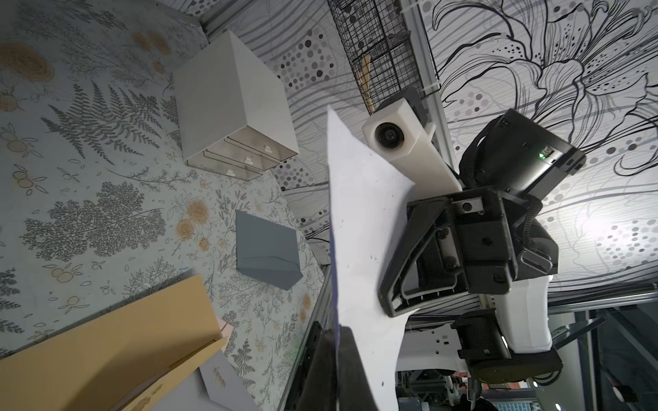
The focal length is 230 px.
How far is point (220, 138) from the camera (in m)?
0.37
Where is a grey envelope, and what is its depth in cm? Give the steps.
Location: (268, 254)
Opposite edges: (257, 279), (276, 223)
Size in the image = √((276 − 257)² + (279 − 223)²) = 59 px
Physical size ≈ 14.4 cm
Depth = focal length × physical size / size in the image = 230 × 14.4 / 59 = 56.1 cm
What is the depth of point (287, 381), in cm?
47.7
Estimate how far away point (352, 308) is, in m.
0.11
